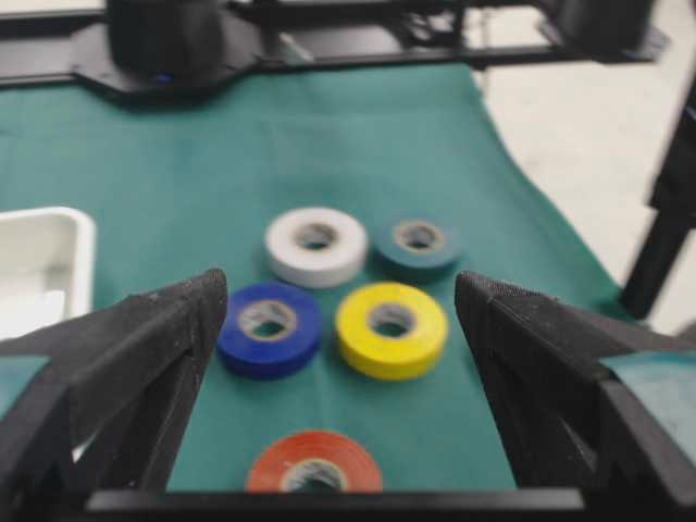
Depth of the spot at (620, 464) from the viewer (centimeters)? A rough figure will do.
I'd estimate 9 centimeters.
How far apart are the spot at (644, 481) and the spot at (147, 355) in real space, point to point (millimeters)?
Close to 74 millimeters.
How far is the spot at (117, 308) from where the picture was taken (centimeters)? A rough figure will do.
I'd say 12 centimeters.
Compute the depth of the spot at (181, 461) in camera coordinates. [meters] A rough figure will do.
Approximately 0.41 meters.
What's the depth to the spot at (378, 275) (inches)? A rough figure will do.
Around 21 inches.
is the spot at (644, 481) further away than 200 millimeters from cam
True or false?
False
